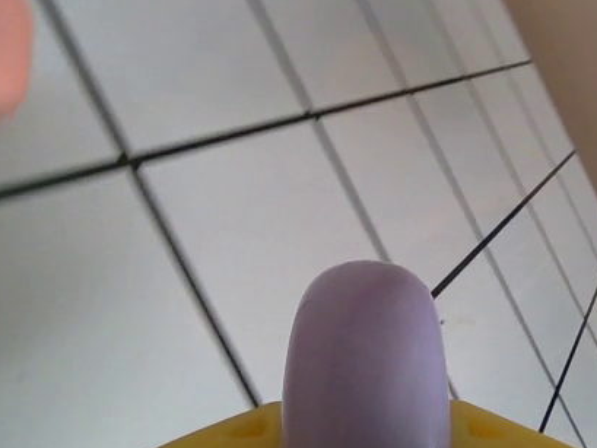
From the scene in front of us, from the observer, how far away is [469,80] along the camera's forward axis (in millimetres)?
411

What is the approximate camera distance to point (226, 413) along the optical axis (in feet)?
0.57

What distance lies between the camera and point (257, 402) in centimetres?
18.2

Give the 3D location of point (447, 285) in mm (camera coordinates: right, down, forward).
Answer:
(76, 31, 287)

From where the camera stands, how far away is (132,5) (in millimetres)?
206

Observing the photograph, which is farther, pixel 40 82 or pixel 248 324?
pixel 248 324

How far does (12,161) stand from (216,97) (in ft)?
0.27

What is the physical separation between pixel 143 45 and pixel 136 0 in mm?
19

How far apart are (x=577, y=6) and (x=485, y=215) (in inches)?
14.48

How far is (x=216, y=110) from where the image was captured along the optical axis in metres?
0.22

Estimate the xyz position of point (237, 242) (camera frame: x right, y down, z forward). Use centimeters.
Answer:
(-2.0, 0.6, 20.0)

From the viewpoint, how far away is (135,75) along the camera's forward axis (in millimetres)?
195

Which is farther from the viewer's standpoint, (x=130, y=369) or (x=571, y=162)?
(x=571, y=162)

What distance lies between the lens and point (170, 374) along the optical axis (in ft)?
0.54

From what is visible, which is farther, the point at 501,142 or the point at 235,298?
the point at 501,142

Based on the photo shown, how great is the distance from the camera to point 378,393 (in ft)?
0.21

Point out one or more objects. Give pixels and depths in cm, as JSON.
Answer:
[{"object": "purple case", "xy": [367, 372], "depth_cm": 6.4}]
